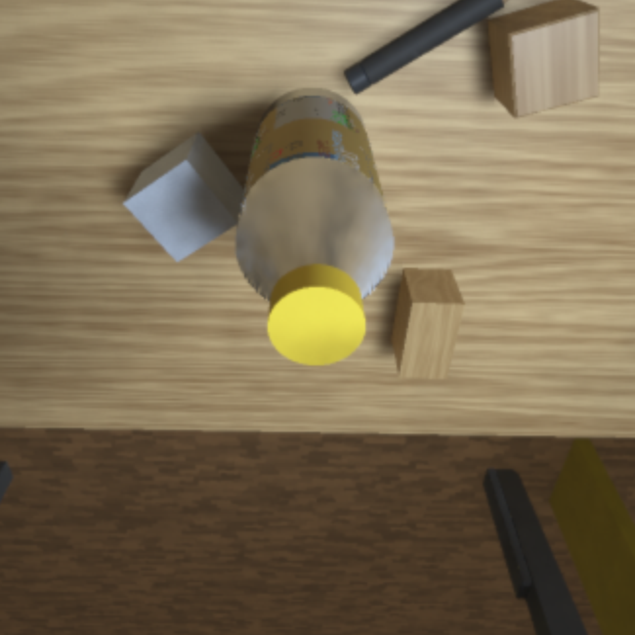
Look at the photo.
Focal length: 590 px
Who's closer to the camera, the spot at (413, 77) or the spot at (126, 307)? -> the spot at (413, 77)
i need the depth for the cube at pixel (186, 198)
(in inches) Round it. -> 11 inches
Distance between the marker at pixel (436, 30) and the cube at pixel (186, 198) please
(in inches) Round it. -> 5 inches
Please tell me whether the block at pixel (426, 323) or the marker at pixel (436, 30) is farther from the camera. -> the block
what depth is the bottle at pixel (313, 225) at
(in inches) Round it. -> 8 inches
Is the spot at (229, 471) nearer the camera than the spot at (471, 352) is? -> no
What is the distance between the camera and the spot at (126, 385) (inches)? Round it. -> 16 inches
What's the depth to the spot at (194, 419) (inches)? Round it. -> 17 inches
